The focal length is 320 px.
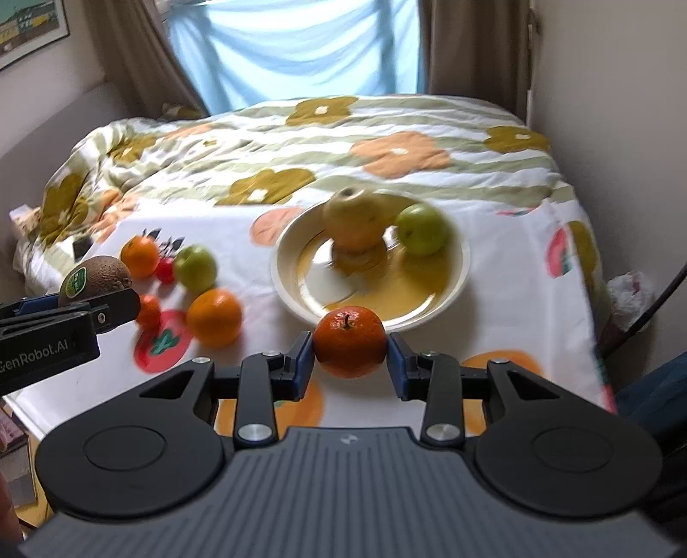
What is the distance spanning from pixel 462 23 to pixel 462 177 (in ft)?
2.791

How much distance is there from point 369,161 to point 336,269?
1.940 ft

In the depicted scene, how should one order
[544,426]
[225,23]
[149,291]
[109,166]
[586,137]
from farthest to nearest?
[225,23], [109,166], [586,137], [149,291], [544,426]

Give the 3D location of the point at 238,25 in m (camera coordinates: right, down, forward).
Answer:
(-0.561, -1.234, 1.229)

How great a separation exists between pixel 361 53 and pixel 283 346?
1533mm

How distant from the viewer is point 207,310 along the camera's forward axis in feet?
0.889

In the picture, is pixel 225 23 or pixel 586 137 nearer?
pixel 586 137

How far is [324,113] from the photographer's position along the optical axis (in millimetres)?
1126

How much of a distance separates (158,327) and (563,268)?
0.446 metres

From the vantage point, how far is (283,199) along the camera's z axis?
0.773 meters

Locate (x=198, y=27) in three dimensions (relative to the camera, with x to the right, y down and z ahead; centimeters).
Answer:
(-80.0, -127.3, 121.4)

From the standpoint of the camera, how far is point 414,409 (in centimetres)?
23.5

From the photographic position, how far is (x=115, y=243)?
1.440 ft

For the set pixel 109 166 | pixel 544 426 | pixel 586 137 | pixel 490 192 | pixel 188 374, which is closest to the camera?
pixel 544 426

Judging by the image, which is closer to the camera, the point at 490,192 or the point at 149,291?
the point at 149,291

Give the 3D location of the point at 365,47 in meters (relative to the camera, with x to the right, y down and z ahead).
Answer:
(0.086, -1.065, 1.303)

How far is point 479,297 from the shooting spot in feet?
0.986

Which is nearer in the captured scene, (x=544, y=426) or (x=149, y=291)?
(x=544, y=426)

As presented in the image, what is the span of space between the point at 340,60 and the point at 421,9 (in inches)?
19.33

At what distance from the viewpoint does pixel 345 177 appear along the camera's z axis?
79.9 cm

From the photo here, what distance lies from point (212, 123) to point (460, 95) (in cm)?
111.2

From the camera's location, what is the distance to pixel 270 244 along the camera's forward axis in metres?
0.390

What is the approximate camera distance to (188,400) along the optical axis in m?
0.066
